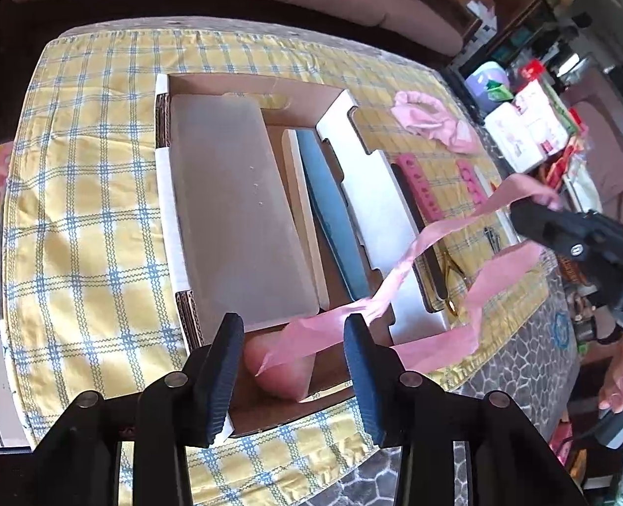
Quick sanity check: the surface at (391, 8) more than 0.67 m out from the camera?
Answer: yes
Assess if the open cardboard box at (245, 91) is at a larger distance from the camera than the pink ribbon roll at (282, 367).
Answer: yes
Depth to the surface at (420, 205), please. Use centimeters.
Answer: 35.5 cm
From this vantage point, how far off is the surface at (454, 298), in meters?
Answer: 0.327 m
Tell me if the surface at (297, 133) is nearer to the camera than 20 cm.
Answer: no
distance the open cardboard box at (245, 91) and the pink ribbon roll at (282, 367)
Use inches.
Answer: 8.7 in
